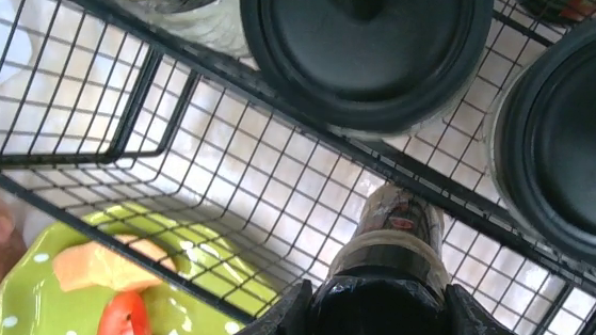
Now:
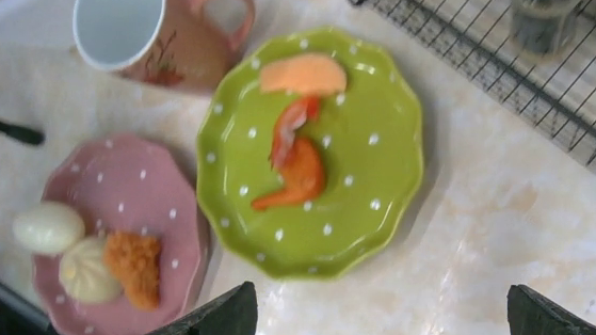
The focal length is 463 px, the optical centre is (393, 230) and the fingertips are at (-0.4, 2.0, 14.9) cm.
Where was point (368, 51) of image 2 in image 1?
[190, 228]
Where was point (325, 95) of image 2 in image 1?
[153, 283]
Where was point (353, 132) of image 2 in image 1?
[203, 321]
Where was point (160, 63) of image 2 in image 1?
out of view
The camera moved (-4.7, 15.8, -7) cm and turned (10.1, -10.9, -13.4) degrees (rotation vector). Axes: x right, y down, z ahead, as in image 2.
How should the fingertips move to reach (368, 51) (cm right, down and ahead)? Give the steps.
Same point in image 1: (190, 228)
Lens distortion: small
Corrected for the turn = (190, 228) rotated by (-10.1, 10.9, 13.4) degrees = (283, 273)
Disparity in y = 273 − 51 = 222 px
Pixels from centre = 273 − 230 = 43 px
Depth = (focal length × move down − pixels from centre × move ahead) / disparity = (463 × 15.8 − 43 × (-7)) / 222 = (7315.4 − (-301)) / 222 = 7616.4 / 222 = 34.3 cm
Right of the camera = (x − centre x) × depth / focal length = (368 − 393) × 34.3 / 463 = -1.9 cm
Down from the camera = (y − centre y) × depth / focal length = (51 − 230) × 34.3 / 463 = -13.3 cm
Offset = (right, down, depth) − fingertips = (-1.9, -13.3, 34.3) − (-0.4, 2.0, 14.9) = (-1.5, -15.3, 19.4) cm
Between the fingers? no
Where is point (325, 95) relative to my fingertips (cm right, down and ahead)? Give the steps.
Same point in image 1: (153, 283)
Lens distortion: small
Corrected for the turn = (153, 283) rotated by (-10.1, 10.9, 13.4) degrees = (236, 315)
Disparity in y = 315 − 95 = 220 px
Pixels from centre = 315 − 230 = 85 px
Depth = (focal length × move down − pixels from centre × move ahead) / disparity = (463 × 15.8 − 85 × (-7)) / 220 = (7315.4 − (-595)) / 220 = 7910.4 / 220 = 36.0 cm
Right of the camera = (x − centre x) × depth / focal length = (325 − 393) × 36.0 / 463 = -5.3 cm
Down from the camera = (y − centre y) × depth / focal length = (95 − 230) × 36.0 / 463 = -10.5 cm
Offset = (right, down, depth) − fingertips = (-5.3, -10.5, 36.0) − (-0.4, 2.0, 14.9) = (-4.9, -12.5, 21.1) cm
Between the fingers? no
